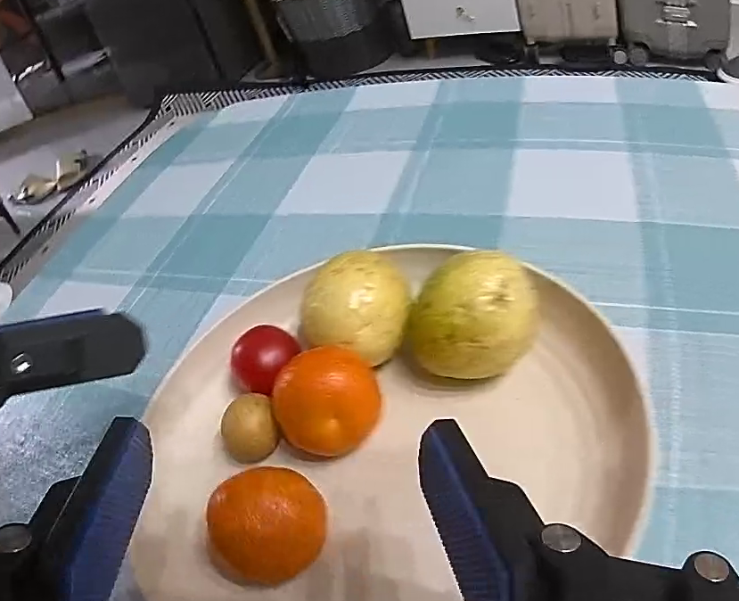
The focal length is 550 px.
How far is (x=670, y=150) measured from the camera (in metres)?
0.298

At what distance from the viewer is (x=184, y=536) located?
17.9 centimetres

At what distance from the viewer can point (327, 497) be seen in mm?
188

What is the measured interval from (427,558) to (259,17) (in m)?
1.925

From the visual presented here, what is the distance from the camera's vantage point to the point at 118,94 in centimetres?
214.5

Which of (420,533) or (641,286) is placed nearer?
(420,533)

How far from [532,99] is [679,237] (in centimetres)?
17.8

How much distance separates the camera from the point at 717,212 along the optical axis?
0.823 ft

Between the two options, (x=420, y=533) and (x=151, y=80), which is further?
(x=151, y=80)

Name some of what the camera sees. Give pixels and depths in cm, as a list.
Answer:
- checked tablecloth (660, 179): 28.0 cm
- red tomato (265, 354): 21.4 cm
- plate (571, 386): 19.6 cm
- small brown fruit (249, 424): 19.4 cm

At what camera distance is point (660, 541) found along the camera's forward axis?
0.151m

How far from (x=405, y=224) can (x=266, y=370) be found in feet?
0.422

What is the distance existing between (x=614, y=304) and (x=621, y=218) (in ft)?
0.207

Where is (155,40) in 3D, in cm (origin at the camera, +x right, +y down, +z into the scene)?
(-74.8, -95.4, 172.0)

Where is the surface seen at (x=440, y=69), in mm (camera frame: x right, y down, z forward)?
(248, -738, 1649)

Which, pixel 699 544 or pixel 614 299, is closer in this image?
pixel 699 544

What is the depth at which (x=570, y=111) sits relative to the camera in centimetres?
35.2

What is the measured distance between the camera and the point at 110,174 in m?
1.614
